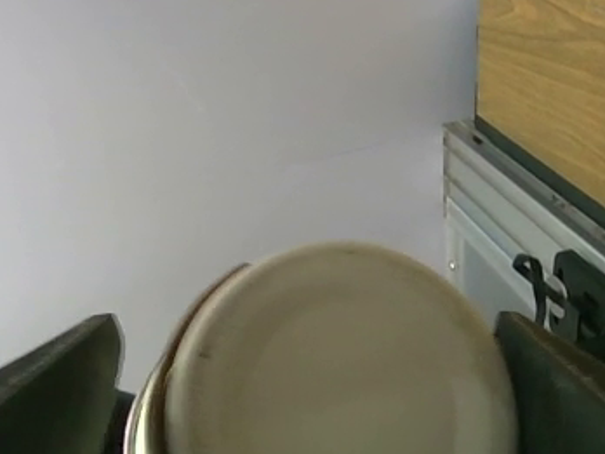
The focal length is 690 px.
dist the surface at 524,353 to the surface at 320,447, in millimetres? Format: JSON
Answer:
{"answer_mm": 43}
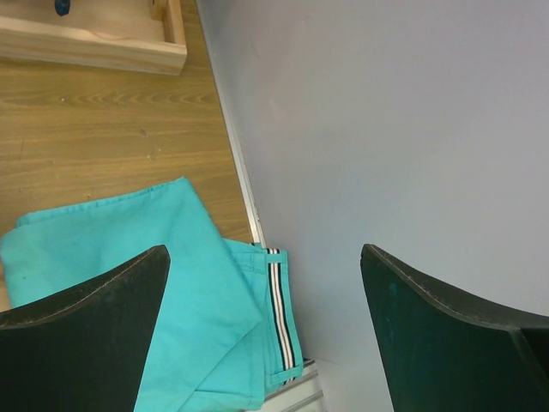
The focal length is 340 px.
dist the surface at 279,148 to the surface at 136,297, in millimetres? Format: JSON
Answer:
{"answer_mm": 400}
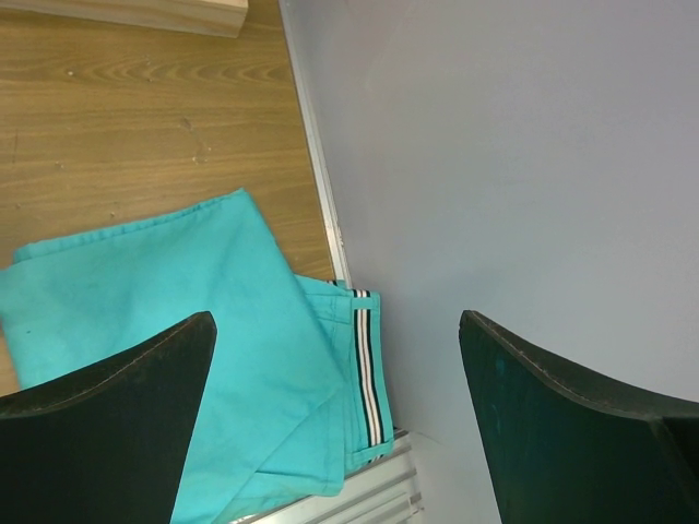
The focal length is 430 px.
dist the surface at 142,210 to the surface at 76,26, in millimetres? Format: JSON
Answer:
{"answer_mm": 182}
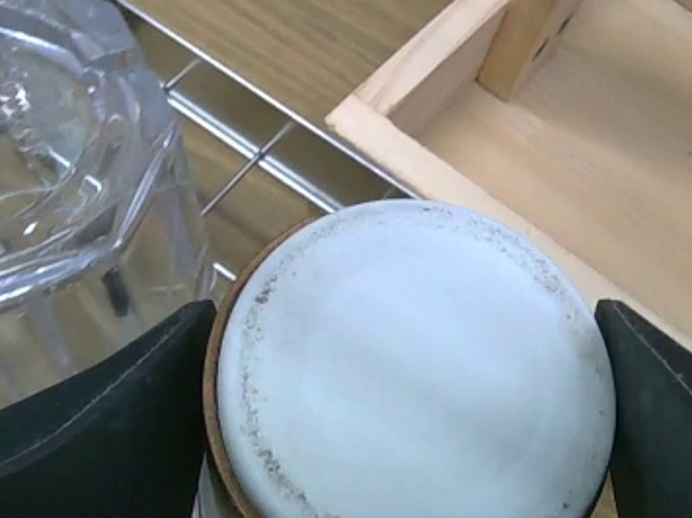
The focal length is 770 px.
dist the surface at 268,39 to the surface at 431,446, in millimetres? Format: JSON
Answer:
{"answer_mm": 246}
